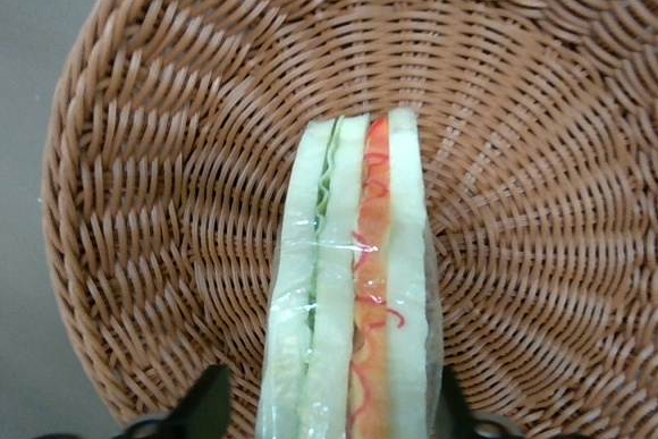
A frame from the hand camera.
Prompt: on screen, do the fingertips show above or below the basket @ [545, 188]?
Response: Below.

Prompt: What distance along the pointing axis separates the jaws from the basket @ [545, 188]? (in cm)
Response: 4.2 centimetres.

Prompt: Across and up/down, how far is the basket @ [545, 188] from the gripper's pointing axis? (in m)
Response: Right 0.091 metres, up 0.069 metres.

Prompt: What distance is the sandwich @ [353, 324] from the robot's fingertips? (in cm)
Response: 4.0 centimetres.

